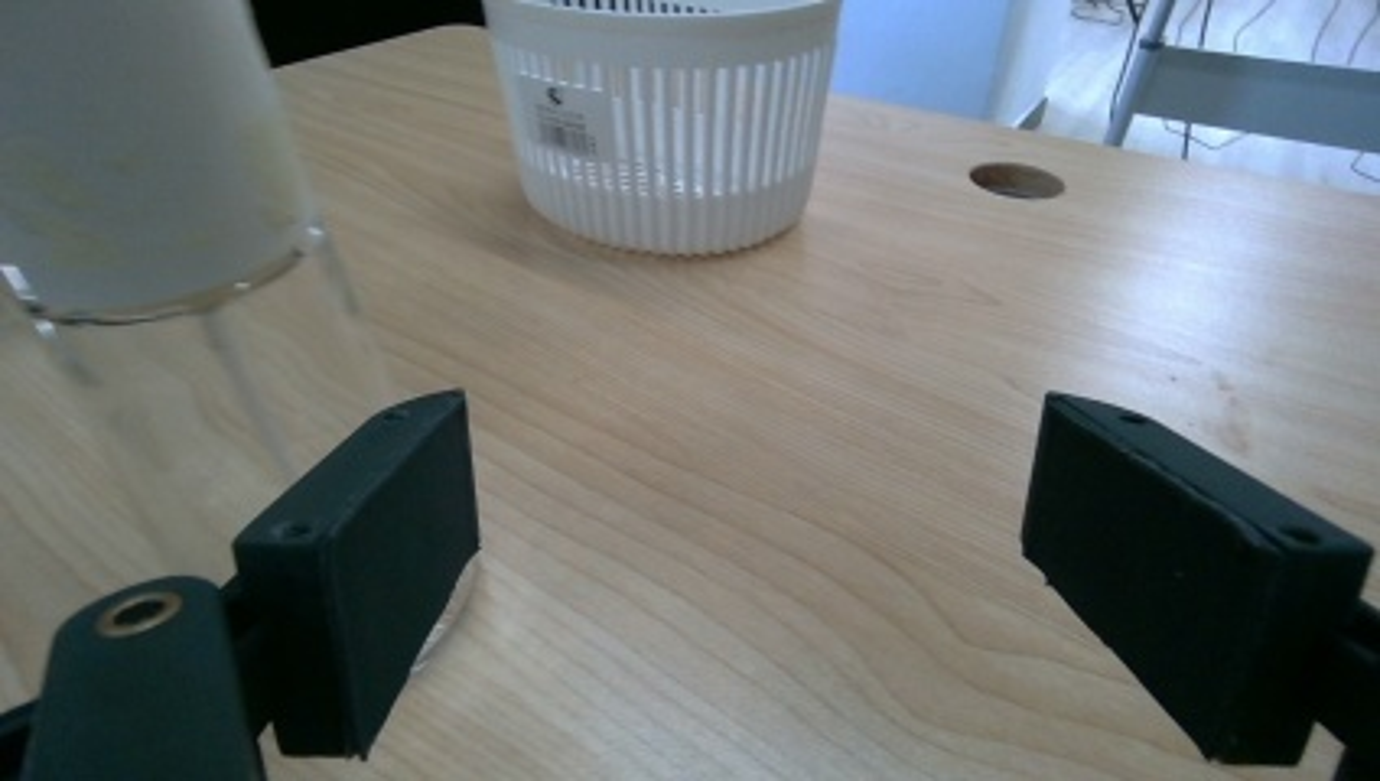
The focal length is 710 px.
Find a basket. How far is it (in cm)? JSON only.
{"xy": [662, 92], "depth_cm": 26.7}
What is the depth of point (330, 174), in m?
0.397
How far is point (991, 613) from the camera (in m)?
0.181
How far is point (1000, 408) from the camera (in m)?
0.242
